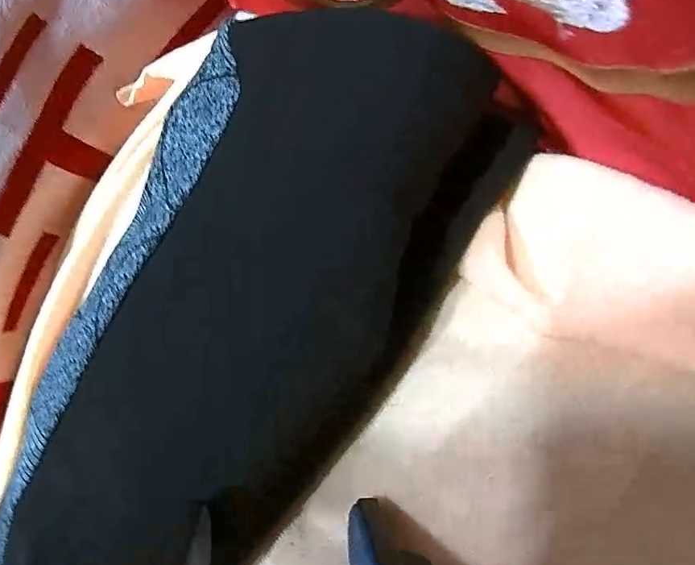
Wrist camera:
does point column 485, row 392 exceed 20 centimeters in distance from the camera No.
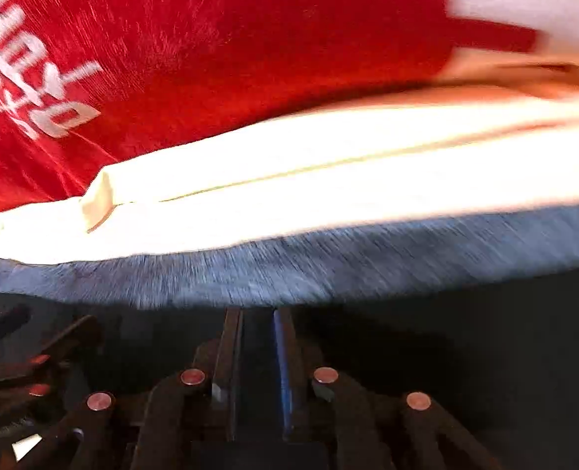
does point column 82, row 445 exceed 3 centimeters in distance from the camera Yes.
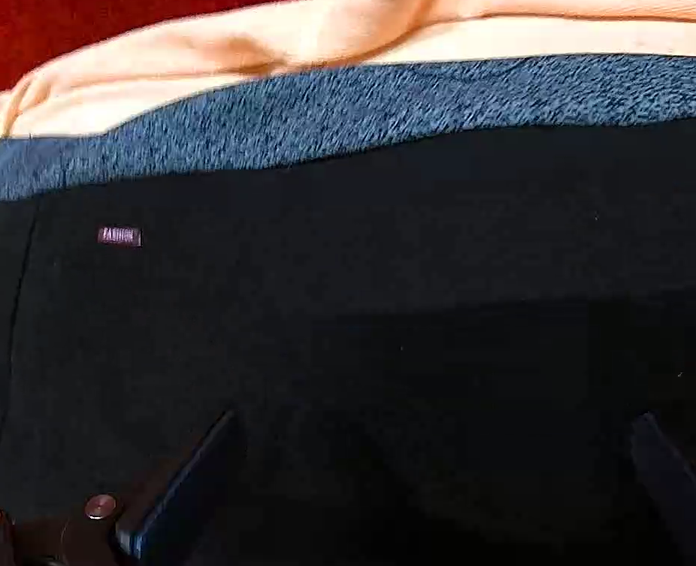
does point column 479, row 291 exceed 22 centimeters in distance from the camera No.
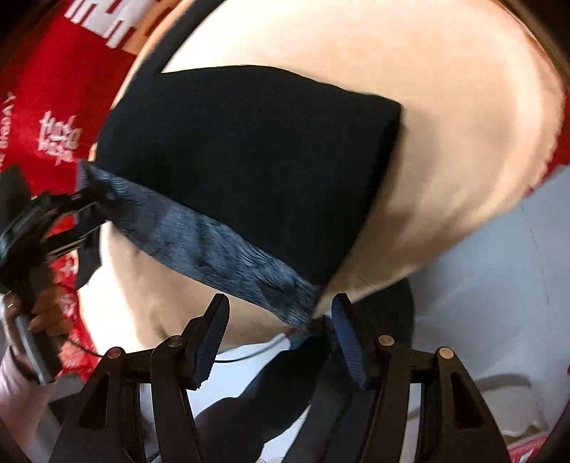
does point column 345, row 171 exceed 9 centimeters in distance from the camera Yes.
